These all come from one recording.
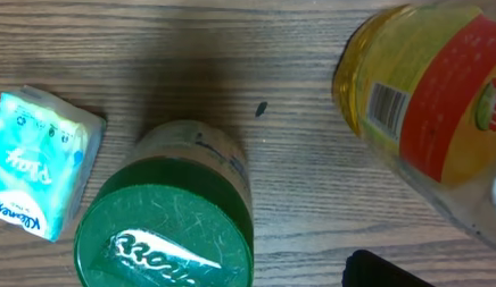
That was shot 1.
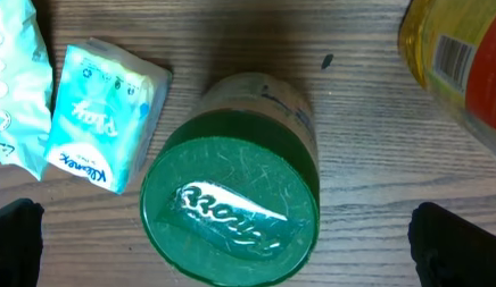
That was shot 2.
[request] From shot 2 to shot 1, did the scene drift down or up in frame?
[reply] Down
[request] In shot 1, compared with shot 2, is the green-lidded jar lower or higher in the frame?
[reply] Lower
